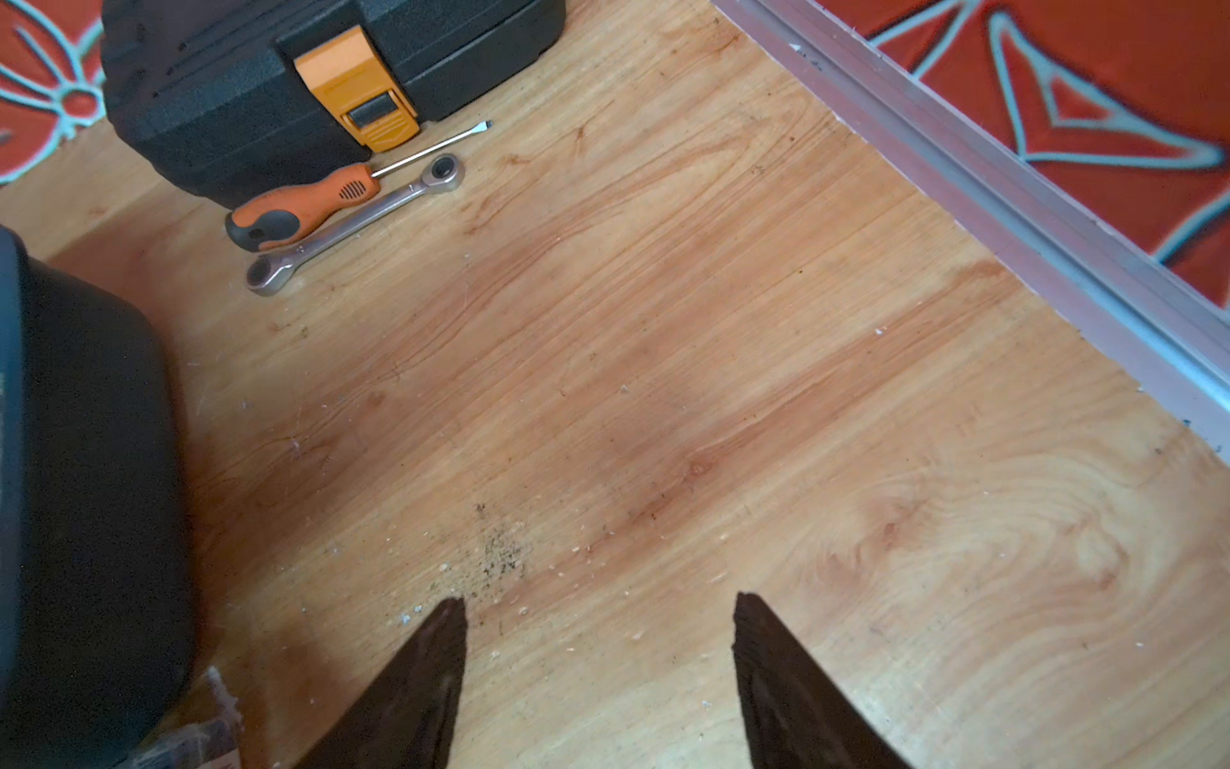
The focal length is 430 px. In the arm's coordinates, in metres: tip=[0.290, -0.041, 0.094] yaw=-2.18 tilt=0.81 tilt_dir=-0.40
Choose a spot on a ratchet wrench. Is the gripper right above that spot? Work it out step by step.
Ratchet wrench: at (353, 223)
Spot straight below the gripper: (649, 583)
Offset right in the picture ~ -0.164 m
Offset up in the picture ~ 0.172 m
Picture right, in the arm's axes = (cos(yaw), sin(yaw)) = (cos(-2.18), sin(-2.18)) = (-0.572, -0.820)
Picture up, in the arm's axes = (-sin(yaw), cos(yaw)) = (0.820, -0.572)
Move = offset right * picture right + offset up * picture up = -0.164 * (-0.572, -0.820) + 0.172 * (0.820, -0.572) = (0.235, 0.036) m
Target = tip + move = (0.290, -0.041) + (0.235, 0.036) = (0.525, -0.005) m
Length of the move = sqrt(0.235**2 + 0.036**2) = 0.238 m
Lined up (within 0.02 m)? 0.238 >= 0.02, so no
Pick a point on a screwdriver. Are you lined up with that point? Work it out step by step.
Screwdriver: at (312, 199)
Spot straight below the gripper: (649, 583)
Offset right in the picture ~ -0.181 m
Offset up in the picture ~ 0.181 m
Picture right, in the arm's axes = (cos(yaw), sin(yaw)) = (cos(-2.18), sin(-2.18)) = (-0.572, -0.820)
Picture up, in the arm's axes = (-sin(yaw), cos(yaw)) = (0.820, -0.572)
Move = offset right * picture right + offset up * picture up = -0.181 * (-0.572, -0.820) + 0.181 * (0.820, -0.572) = (0.252, 0.045) m
Target = tip + move = (0.290, -0.041) + (0.252, 0.045) = (0.542, 0.004) m
Length of the move = sqrt(0.252**2 + 0.045**2) = 0.256 m
Lined up (within 0.02 m)? 0.256 >= 0.02, so no
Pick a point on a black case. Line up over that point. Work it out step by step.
Black case: at (232, 87)
Spot straight below the gripper: (649, 583)
Offset right in the picture ~ -0.186 m
Offset up in the picture ~ 0.203 m
Picture right, in the arm's axes = (cos(yaw), sin(yaw)) = (cos(-2.18), sin(-2.18)) = (-0.572, -0.820)
Picture up, in the arm's axes = (-sin(yaw), cos(yaw)) = (0.820, -0.572)
Move = offset right * picture right + offset up * picture up = -0.186 * (-0.572, -0.820) + 0.203 * (0.820, -0.572) = (0.273, 0.036) m
Target = tip + move = (0.290, -0.041) + (0.273, 0.036) = (0.563, -0.005) m
Length of the move = sqrt(0.273**2 + 0.036**2) = 0.275 m
Lined up before moving (within 0.02 m)? 0.275 >= 0.02, so no
